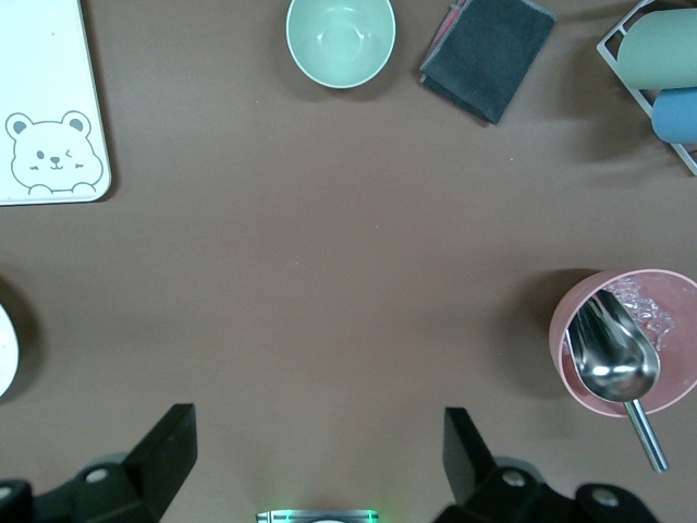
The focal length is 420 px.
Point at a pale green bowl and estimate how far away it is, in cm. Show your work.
Location: (340, 38)
Endpoints: (288, 44), (393, 44)
Size in the image = 393 - 288 = 105 px
Actual size ~ 12.0 cm
Distance = focal length * actual size / size in the image = 420 * 12.0 / 105 = 48.0 cm
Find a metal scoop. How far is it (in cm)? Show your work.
Location: (615, 359)
Endpoints: (606, 400), (659, 360)
Size in the image = sqrt((659 - 606)**2 + (400 - 360)**2) = 66 px
Actual size ~ 8.0 cm
Distance = focal length * actual size / size in the image = 420 * 8.0 / 66 = 50.9 cm
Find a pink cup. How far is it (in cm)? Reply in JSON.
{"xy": [673, 291], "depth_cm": 52.9}
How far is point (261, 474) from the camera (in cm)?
65.0
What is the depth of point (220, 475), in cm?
64.9
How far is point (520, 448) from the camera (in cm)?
64.7
